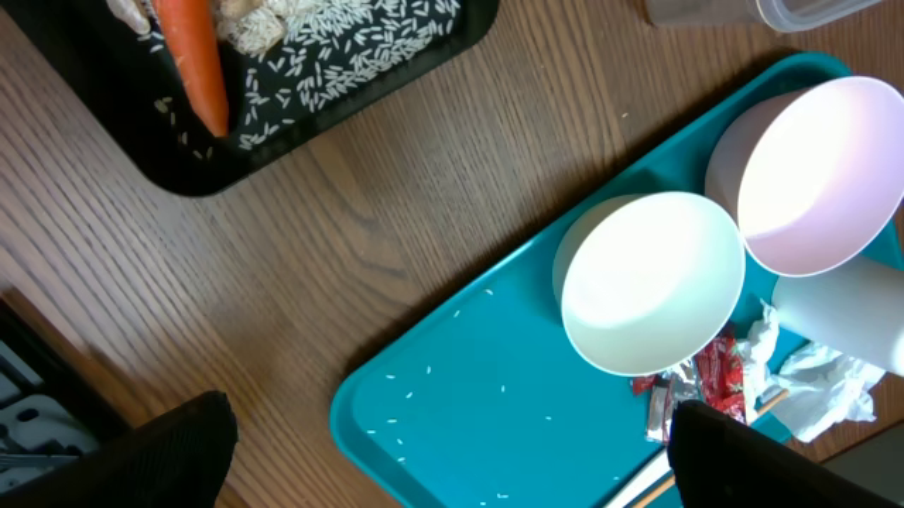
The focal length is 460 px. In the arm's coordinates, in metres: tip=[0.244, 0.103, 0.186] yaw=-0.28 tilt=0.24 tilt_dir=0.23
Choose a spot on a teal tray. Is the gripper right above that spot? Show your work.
Teal tray: at (478, 402)
Going straight down, the gripper lands at: (385, 204)
Error right in the picture ≈ 0.060 m
Error up in the picture ≈ -0.148 m
Picture right, in the arm's axes = (cos(yaw), sin(yaw)) = (cos(-0.28), sin(-0.28)) = (0.961, -0.276)
Picture up, in the arm's axes = (-sin(yaw), cos(yaw)) = (0.276, 0.961)
Move = error right × picture right + error up × picture up = 0.060 × (0.961, -0.276) + (-0.148) × (0.276, 0.961) = (0.017, -0.159) m
New position = tip + move = (0.244, 0.103) + (0.017, -0.159) = (0.261, -0.056) m
Distance to move = √(0.017² + (-0.159)²) = 0.160 m
Lined up (within 0.02 m)? 0.160 ≥ 0.02, so no
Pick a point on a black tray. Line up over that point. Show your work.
Black tray: at (120, 79)
Going straight down, the gripper lands at: (385, 204)
Error right in the picture ≈ -0.127 m
Error up in the picture ≈ 0.069 m
Picture right, in the arm's axes = (cos(yaw), sin(yaw)) = (cos(-0.28), sin(-0.28)) = (0.961, -0.276)
Picture up, in the arm's axes = (-sin(yaw), cos(yaw)) = (0.276, 0.961)
Move = error right × picture right + error up × picture up = -0.127 × (0.961, -0.276) + 0.069 × (0.276, 0.961) = (-0.103, 0.101) m
New position = tip + move = (0.244, 0.103) + (-0.103, 0.101) = (0.141, 0.204) m
Distance to move = √((-0.103)² + 0.101²) = 0.144 m
Already lined up (within 0.02 m)? 0.144 ≥ 0.02, so no
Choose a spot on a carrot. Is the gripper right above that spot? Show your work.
Carrot: at (205, 76)
Going straight down, the gripper lands at: (385, 204)
Error right in the picture ≈ -0.083 m
Error up in the picture ≈ 0.070 m
Picture right, in the arm's axes = (cos(yaw), sin(yaw)) = (cos(-0.28), sin(-0.28)) = (0.961, -0.276)
Picture up, in the arm's axes = (-sin(yaw), cos(yaw)) = (0.276, 0.961)
Move = error right × picture right + error up × picture up = -0.083 × (0.961, -0.276) + 0.070 × (0.276, 0.961) = (-0.060, 0.090) m
New position = tip + move = (0.244, 0.103) + (-0.060, 0.090) = (0.184, 0.193) m
Distance to move = √((-0.060)² + 0.090²) = 0.108 m
Lined up (within 0.02 m)? 0.108 ≥ 0.02, so no
